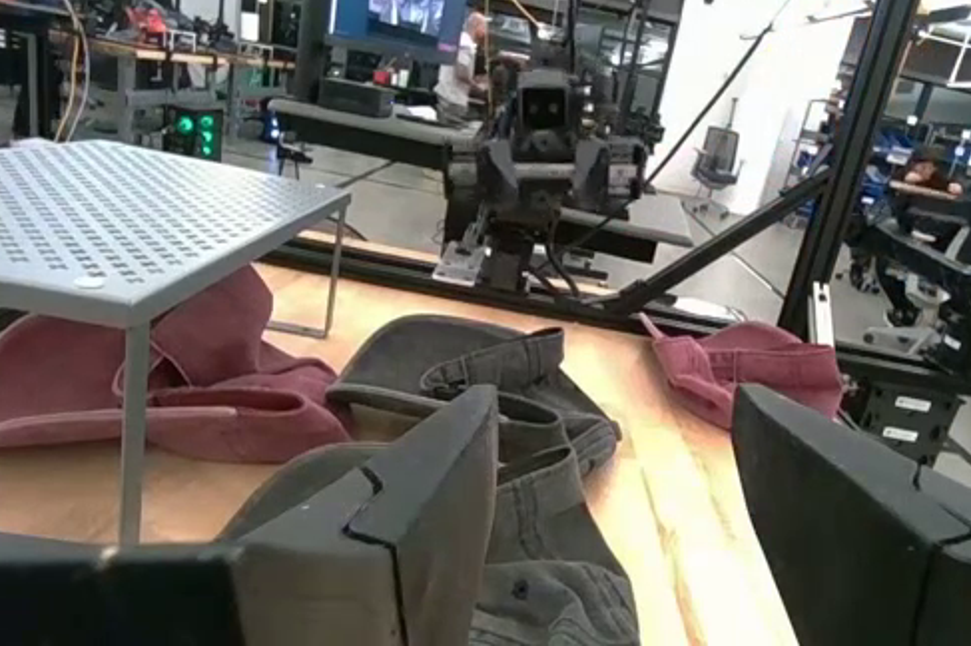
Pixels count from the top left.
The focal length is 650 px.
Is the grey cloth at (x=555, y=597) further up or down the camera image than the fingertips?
down
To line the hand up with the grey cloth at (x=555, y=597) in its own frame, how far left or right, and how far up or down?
left: 10mm; down: 190mm
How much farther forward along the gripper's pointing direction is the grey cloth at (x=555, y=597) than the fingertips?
~148mm
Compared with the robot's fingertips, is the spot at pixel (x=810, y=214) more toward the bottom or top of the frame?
top
